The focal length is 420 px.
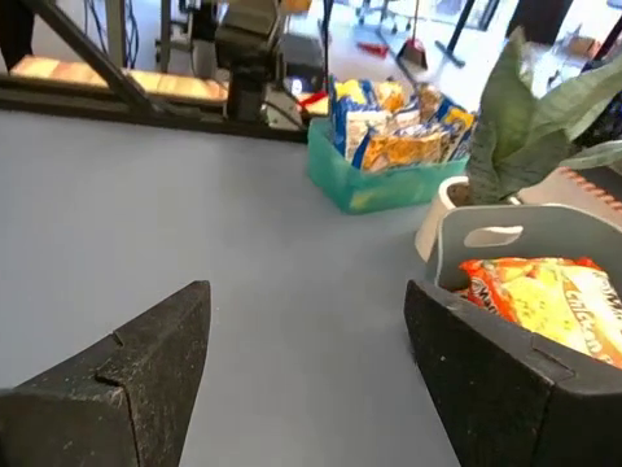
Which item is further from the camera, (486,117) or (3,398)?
(486,117)

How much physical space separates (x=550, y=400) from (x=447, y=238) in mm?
300

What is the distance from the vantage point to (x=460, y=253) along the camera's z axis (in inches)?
14.60

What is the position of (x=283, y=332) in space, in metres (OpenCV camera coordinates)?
(-0.025, 0.085, 0.364)

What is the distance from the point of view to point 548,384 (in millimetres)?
63

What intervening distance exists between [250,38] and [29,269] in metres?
0.357

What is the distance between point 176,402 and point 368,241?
41.6 centimetres

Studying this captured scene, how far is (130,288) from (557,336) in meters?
0.332

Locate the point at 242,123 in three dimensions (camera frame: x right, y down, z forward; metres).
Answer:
(-0.098, -0.156, 0.597)

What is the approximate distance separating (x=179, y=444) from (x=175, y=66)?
281.4cm

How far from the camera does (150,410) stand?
6.6 cm

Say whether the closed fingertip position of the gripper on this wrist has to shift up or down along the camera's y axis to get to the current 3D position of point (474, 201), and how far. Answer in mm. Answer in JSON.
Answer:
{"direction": "up", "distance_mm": 51}

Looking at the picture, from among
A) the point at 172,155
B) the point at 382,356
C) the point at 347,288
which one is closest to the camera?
the point at 382,356

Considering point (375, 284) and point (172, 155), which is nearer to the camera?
point (375, 284)

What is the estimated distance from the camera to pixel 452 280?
386 millimetres

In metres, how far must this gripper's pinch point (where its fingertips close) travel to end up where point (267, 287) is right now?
0.294

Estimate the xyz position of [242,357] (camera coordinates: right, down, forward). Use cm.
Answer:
(-5.5, 9.9, 33.6)

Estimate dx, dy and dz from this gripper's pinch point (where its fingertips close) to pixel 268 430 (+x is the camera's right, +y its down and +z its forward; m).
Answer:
(-0.033, 0.121, 0.188)

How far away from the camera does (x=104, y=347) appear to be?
0.068 metres

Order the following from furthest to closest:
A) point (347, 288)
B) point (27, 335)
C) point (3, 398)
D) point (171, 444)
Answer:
point (347, 288), point (27, 335), point (171, 444), point (3, 398)

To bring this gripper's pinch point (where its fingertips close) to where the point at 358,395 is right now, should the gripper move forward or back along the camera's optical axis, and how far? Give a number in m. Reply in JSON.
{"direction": "forward", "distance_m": 0.226}

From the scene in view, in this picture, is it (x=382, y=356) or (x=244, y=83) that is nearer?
(x=382, y=356)

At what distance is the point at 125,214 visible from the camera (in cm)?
43.0

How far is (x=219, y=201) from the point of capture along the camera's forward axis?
1.575ft

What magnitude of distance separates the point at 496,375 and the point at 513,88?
338 mm

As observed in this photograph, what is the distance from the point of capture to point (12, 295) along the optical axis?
0.328 meters

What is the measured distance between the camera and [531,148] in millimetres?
367
